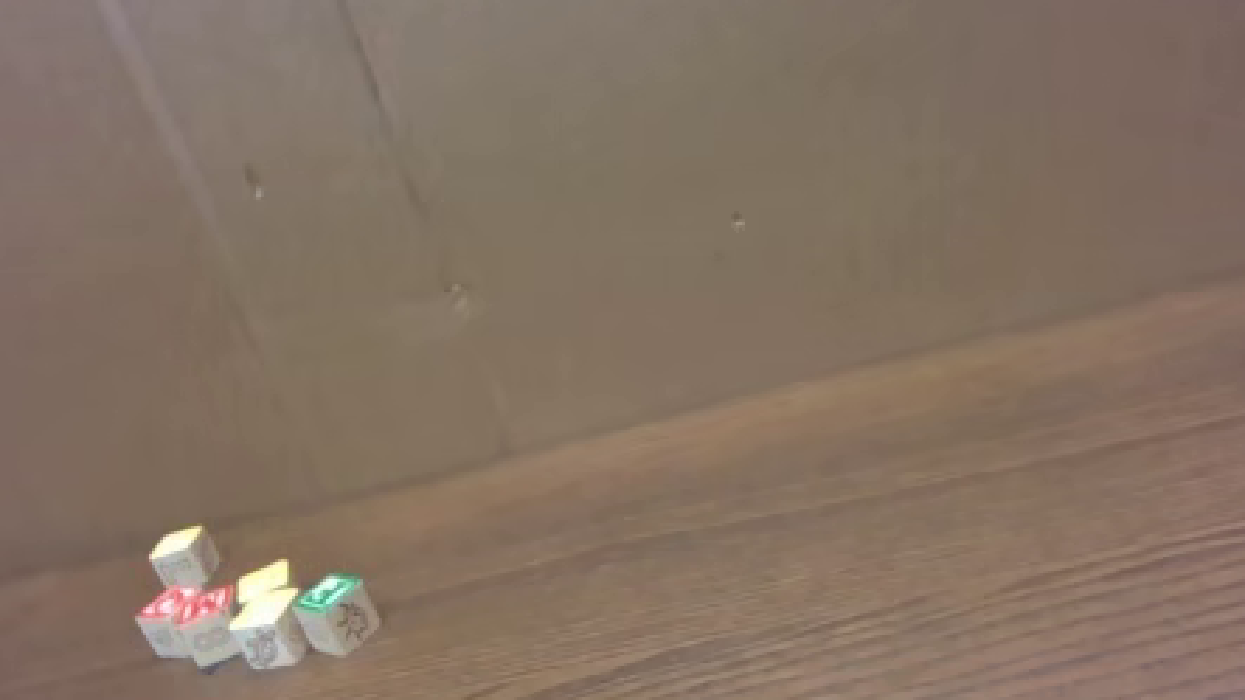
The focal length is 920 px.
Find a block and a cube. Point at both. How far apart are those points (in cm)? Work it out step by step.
Block: at (338, 619), depth ≈ 48.2 cm
Cube: at (271, 639), depth ≈ 48.8 cm
Gap across the image ≈ 4.0 cm
Depth gap = 48.8 - 48.2 = 0.6 cm
Straight-line distance = √(gap across the image² + depth gap²) = √(4.0² + 0.6²) = 4.0 cm
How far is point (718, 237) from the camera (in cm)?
59.3
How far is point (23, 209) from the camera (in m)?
0.609
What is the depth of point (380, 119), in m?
0.572
